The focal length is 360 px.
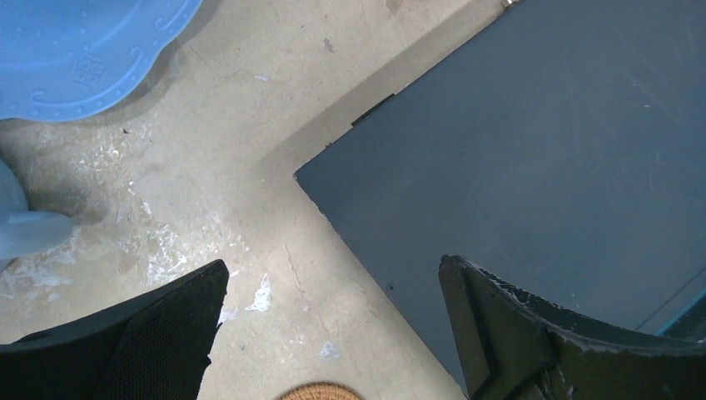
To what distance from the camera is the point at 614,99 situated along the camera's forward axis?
261 mm

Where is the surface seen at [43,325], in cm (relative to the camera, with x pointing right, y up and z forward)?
(-21.5, -8.3, 24.2)

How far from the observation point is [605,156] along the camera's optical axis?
0.267 meters

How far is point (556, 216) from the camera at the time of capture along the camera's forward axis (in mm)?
265

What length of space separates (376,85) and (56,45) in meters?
0.208

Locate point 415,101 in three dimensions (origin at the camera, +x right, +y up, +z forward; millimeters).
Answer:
(37, 66, 230)

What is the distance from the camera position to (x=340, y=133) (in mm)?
266

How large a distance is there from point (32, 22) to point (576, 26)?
1.160 feet

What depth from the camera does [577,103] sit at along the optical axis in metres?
0.255

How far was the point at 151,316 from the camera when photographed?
93 millimetres

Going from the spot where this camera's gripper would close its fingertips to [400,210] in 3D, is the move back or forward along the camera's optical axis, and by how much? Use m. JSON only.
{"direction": "forward", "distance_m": 0.090}

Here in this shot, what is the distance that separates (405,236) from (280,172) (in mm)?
101

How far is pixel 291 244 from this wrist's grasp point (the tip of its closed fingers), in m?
0.128

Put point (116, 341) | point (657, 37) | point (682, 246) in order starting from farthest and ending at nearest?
point (682, 246) → point (657, 37) → point (116, 341)

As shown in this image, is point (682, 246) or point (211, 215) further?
point (682, 246)

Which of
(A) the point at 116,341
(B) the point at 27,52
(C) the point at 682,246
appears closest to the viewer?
(A) the point at 116,341

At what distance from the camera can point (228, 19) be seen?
0.792 ft

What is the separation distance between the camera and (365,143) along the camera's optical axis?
22.7 centimetres

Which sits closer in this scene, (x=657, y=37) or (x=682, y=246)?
(x=657, y=37)

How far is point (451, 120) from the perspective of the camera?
0.237 metres

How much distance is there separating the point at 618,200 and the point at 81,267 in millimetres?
395

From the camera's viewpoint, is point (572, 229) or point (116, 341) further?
point (572, 229)

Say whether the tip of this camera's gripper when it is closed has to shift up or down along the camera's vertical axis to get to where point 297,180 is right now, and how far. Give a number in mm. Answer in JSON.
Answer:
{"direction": "up", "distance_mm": 39}

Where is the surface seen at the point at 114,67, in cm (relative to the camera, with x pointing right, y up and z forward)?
(-15.3, 8.5, 22.2)

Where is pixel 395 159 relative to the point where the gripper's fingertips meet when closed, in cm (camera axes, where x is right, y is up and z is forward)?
(3.2, 5.3, 8.4)

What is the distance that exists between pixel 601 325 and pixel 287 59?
0.240 meters

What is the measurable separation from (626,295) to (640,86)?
0.165 meters
